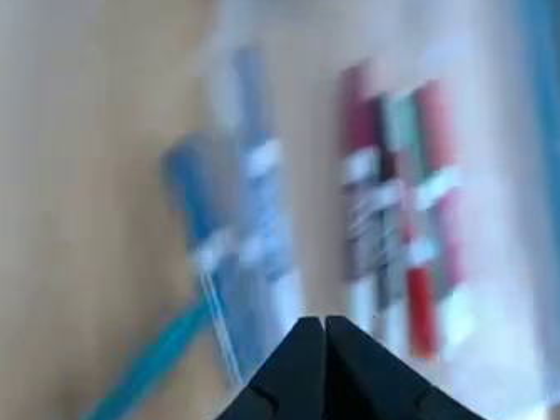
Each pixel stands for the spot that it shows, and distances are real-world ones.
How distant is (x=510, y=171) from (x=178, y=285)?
20.4 cm

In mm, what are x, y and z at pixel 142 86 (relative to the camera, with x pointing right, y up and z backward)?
(-60, 54, -242)

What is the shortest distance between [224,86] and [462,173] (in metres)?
0.139

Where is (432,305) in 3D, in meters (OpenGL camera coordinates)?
(0.078, -0.049, -0.275)

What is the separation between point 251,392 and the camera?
71 mm

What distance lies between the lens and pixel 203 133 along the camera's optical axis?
0.249m

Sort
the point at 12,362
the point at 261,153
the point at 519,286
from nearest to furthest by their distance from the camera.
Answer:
1. the point at 12,362
2. the point at 261,153
3. the point at 519,286

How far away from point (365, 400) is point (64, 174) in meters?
0.186

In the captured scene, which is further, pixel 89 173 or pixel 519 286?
pixel 519 286

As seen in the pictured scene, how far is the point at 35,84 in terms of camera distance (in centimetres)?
22.4

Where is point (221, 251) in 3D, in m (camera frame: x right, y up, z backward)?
(-0.026, -0.019, -0.242)

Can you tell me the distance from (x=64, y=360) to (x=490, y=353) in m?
0.216

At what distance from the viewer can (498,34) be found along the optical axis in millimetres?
331

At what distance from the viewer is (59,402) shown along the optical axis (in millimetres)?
205

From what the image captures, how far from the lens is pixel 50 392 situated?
205 mm

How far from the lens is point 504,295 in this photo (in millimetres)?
300

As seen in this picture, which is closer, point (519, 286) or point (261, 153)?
point (261, 153)

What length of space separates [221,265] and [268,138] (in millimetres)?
64

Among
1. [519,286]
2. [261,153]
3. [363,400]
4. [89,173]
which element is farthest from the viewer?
[519,286]

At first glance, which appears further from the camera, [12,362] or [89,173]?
[89,173]

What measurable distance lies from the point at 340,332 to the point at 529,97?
291 mm

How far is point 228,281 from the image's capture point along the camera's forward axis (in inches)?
9.48

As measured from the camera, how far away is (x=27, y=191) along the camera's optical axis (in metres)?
0.215
